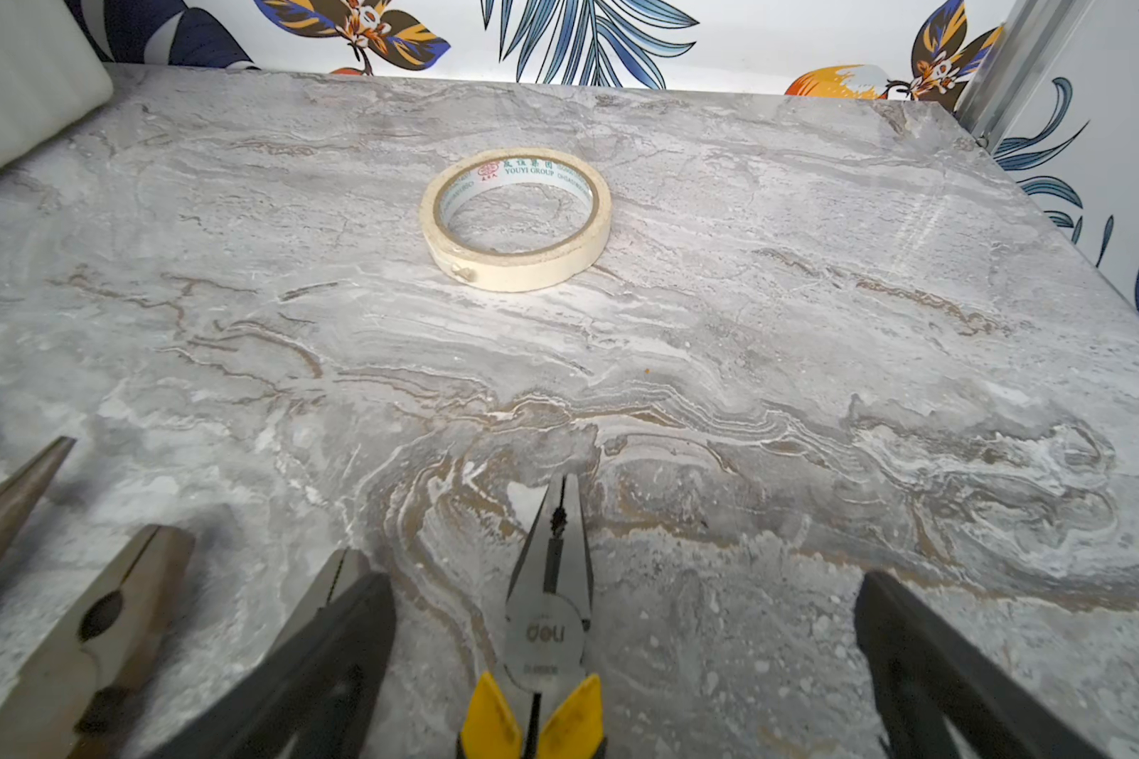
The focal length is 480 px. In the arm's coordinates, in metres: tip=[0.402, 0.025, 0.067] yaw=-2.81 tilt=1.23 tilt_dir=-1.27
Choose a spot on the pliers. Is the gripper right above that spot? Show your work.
Pliers: pixel (541, 690)
Where the gripper would land: (619, 667)
Gap right in the picture ~ -0.021 m
Gap up in the picture ~ -0.005 m
Picture right, in the arm's axes = (cos(yaw), sin(yaw)) = (cos(-2.81), sin(-2.81)) = (-0.946, -0.326)
Picture up, in the arm's axes = (-sin(yaw), cos(yaw)) = (0.326, -0.946)
Move = gap right * picture right + gap up * picture up = -0.021 * (-0.946, -0.326) + (-0.005) * (0.326, -0.946) = (0.018, 0.012) m
Goal = tip + move = (0.402, 0.025) + (0.018, 0.012) = (0.420, 0.037) m
Distance to move = sqrt(0.018**2 + 0.012**2) = 0.022 m
Lined up (within 0.02 m)? 0.022 >= 0.02, so no
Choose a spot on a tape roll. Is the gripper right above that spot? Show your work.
Tape roll: pixel (532, 270)
Where the gripper would land: (619, 667)
Gap right in the picture ~ -0.044 m
Gap up in the picture ~ 0.142 m
Picture right, in the arm's axes = (cos(yaw), sin(yaw)) = (cos(-2.81), sin(-2.81)) = (-0.946, -0.326)
Picture up, in the arm's axes = (-sin(yaw), cos(yaw)) = (0.326, -0.946)
Move = gap right * picture right + gap up * picture up = -0.044 * (-0.946, -0.326) + 0.142 * (0.326, -0.946) = (0.088, -0.120) m
Goal = tip + move = (0.402, 0.025) + (0.088, -0.120) = (0.490, -0.095) m
Distance to move = sqrt(0.088**2 + (-0.120)**2) = 0.149 m
Lined up (within 0.02 m)? 0.149 >= 0.02, so no
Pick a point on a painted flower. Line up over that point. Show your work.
Painted flower: pixel (333, 6)
Where the gripper would land: (619, 667)
Gap right in the picture ~ -0.228 m
Gap up in the picture ~ 0.385 m
Picture right, in the arm's axes = (cos(yaw), sin(yaw)) = (cos(-2.81), sin(-2.81)) = (-0.946, -0.326)
Picture up, in the arm's axes = (-sin(yaw), cos(yaw)) = (0.326, -0.946)
Move = gap right * picture right + gap up * picture up = -0.228 * (-0.946, -0.326) + 0.385 * (0.326, -0.946) = (0.341, -0.290) m
Goal = tip + move = (0.402, 0.025) + (0.341, -0.290) = (0.743, -0.265) m
Distance to move = sqrt(0.341**2 + (-0.290)**2) = 0.448 m
Already lined up (within 0.02 m)? 0.448 >= 0.02, so no
